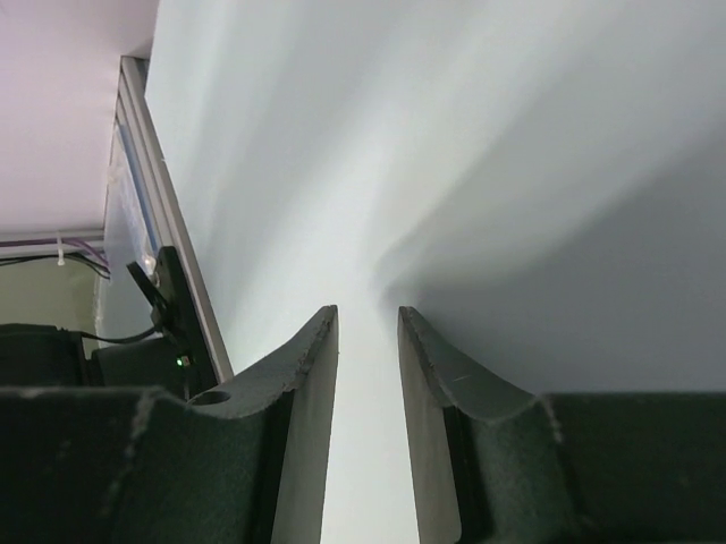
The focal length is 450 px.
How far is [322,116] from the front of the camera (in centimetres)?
17.8

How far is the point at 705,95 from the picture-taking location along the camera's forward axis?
0.272 ft

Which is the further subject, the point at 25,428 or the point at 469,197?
the point at 469,197

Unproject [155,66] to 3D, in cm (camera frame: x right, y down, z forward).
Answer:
(-15.8, -15.5, 32.6)

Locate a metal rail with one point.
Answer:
[179,232]

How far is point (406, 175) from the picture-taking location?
0.146 metres

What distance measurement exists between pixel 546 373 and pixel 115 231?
479 mm

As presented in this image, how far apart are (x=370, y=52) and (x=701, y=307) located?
0.411 feet

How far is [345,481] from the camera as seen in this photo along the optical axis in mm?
191

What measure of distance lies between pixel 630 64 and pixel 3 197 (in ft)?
1.827

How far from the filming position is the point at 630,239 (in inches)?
3.77

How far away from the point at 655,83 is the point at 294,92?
0.142m

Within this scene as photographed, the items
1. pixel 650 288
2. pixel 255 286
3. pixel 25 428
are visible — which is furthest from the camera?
pixel 255 286

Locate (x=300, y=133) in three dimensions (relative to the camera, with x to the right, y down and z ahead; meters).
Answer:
(-0.030, -0.061, 0.192)

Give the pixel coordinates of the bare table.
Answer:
(511,136)

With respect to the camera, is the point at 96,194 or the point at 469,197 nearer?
the point at 469,197

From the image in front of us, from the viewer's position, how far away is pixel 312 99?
183 mm

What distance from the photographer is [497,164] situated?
0.119 meters

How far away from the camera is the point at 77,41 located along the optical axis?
1.158ft
